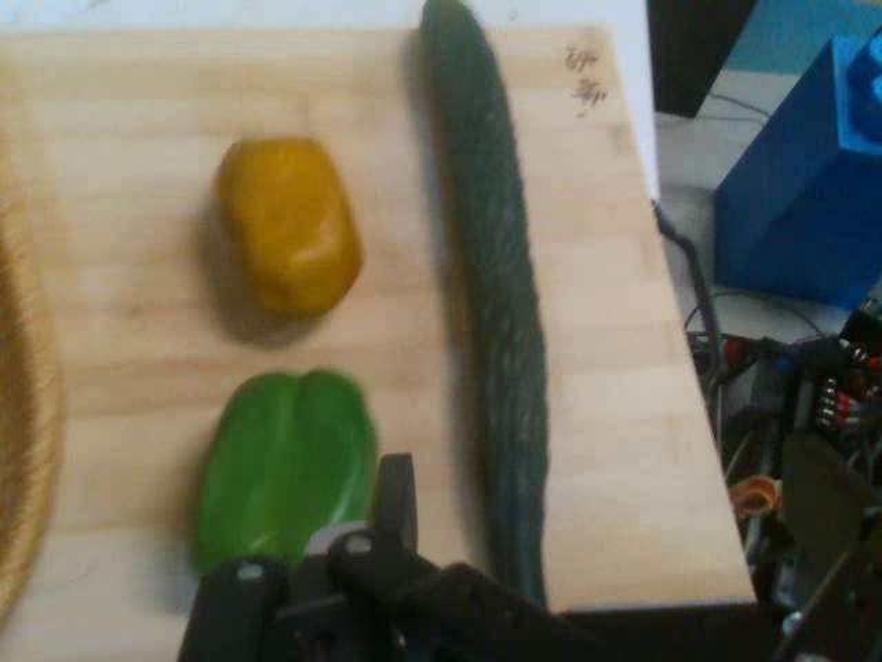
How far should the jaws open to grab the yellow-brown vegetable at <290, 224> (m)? 0.054
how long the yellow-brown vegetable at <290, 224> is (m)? 0.082
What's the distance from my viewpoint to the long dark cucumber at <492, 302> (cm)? 38.5
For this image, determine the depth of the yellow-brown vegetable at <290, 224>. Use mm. 355
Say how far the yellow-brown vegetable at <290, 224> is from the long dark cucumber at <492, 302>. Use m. 0.099
